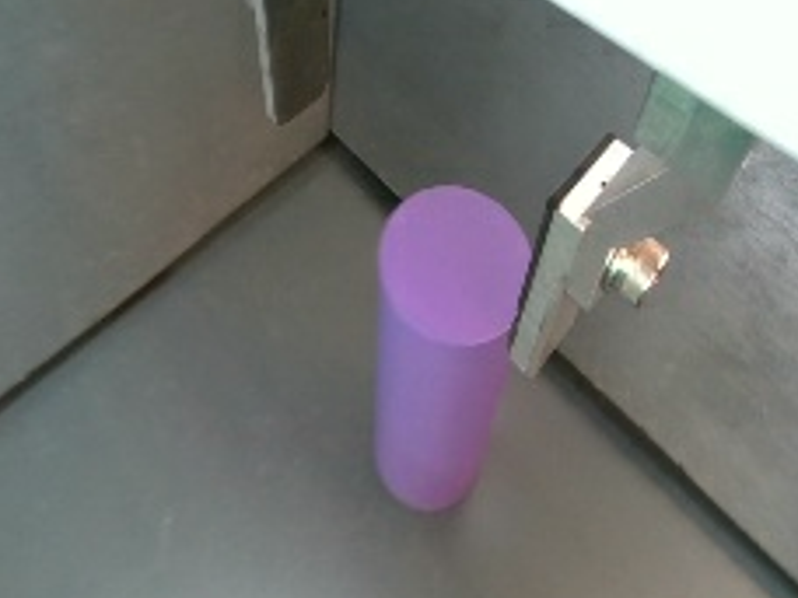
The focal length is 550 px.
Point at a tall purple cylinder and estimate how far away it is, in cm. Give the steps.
Position in the image: (453, 264)
Edge pixels: (379, 335), (506, 362)
Apparent size = √((506 − 379)² + (362 − 335)²) = 130 px
Real size ≈ 4.1 cm
Distance from the camera = focal length × real size / apparent size = 550 × 4.1 / 130 = 17.3 cm
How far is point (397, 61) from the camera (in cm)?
31.5
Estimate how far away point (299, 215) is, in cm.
32.0
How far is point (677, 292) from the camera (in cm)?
24.3
